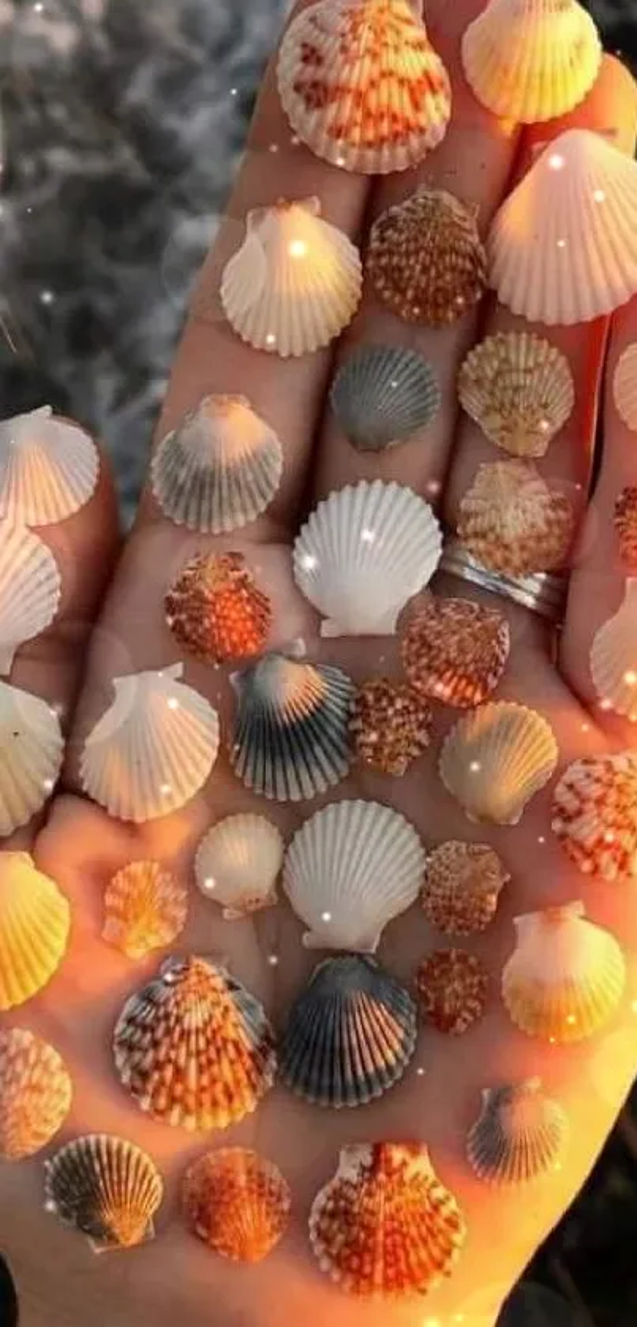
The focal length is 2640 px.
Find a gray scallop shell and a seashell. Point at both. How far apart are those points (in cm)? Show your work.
Gray scallop shell: pixel (348, 1033), depth ~ 35.6 cm
Seashell: pixel (195, 1047), depth ~ 35.9 cm
Offset in the image plane ~ 2.1 cm
Depth offset = 35.9 - 35.6 = 0.3 cm
Total distance = sqrt(offset in the image plane**2 + depth offset**2) = sqrt(2.1**2 + 0.3**2) = 2.1 cm
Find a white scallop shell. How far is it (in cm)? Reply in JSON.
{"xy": [150, 747], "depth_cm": 36.8}
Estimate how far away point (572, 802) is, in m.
0.362
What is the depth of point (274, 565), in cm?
38.2
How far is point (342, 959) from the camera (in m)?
0.362
